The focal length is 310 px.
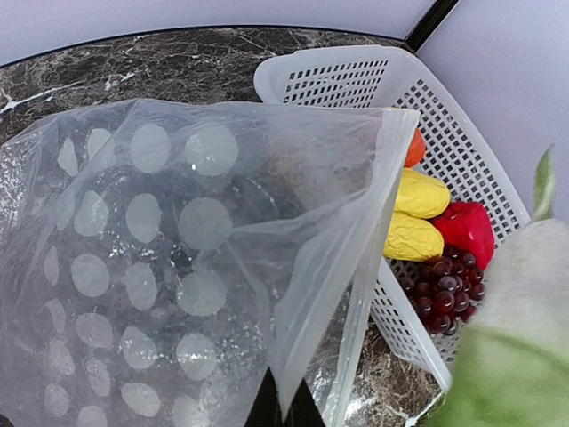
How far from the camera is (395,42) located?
0.563 m

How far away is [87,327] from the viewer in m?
0.187

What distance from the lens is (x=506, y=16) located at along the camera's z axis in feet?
1.346

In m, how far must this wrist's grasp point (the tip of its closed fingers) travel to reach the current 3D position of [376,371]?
0.238

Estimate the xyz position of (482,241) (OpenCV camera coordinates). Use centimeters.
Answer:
(24.3, 3.2, 30.4)

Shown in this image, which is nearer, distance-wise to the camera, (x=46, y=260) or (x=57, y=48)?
(x=46, y=260)

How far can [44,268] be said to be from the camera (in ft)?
0.668

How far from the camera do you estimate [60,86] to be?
11.45 inches

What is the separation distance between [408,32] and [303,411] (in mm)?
783

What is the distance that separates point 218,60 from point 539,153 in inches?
24.12

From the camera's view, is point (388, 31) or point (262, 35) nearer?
point (262, 35)

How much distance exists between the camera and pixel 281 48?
0.427m

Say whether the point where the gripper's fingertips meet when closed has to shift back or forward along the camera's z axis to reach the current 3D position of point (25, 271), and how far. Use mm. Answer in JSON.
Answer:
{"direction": "forward", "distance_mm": 108}

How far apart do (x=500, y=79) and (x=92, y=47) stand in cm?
74.2

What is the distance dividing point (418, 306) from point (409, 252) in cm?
6.1

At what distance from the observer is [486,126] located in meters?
0.536

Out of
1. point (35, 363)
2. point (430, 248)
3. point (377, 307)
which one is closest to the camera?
point (35, 363)

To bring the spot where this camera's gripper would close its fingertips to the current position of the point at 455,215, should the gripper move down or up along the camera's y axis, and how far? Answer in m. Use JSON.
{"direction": "up", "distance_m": 0.053}

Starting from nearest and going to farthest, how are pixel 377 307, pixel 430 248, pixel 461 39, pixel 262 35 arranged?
pixel 377 307 < pixel 430 248 < pixel 262 35 < pixel 461 39

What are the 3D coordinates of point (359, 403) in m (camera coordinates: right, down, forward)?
(0.083, 0.190, 0.260)

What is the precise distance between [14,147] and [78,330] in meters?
0.209

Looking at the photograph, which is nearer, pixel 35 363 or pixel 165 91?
pixel 35 363

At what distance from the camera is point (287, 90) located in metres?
0.288

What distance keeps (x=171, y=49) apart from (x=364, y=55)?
257 mm

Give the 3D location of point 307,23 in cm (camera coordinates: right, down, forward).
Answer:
(5.7, -36.0, 49.7)

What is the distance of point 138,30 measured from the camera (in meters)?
0.375

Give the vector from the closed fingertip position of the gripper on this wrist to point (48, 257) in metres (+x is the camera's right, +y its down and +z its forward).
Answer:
(-0.196, -0.018, 0.114)
